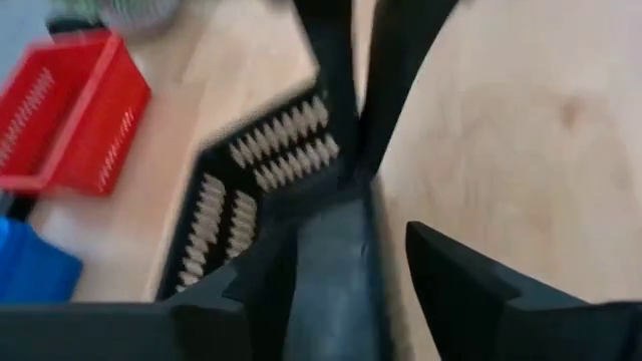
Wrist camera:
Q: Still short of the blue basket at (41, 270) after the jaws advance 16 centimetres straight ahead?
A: no
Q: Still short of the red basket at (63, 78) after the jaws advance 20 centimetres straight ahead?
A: yes
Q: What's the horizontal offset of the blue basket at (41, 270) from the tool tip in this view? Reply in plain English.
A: Measured sideways from the fingers, the position of the blue basket at (41, 270) is 214 millimetres to the left.
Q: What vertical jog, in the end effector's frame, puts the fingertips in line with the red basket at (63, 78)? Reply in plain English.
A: The TCP, moving up or down in the gripper's frame to center on the red basket at (63, 78), needs to go 44 millimetres up.
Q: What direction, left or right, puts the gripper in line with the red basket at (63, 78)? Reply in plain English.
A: To line up with the red basket at (63, 78), the gripper must shift left.
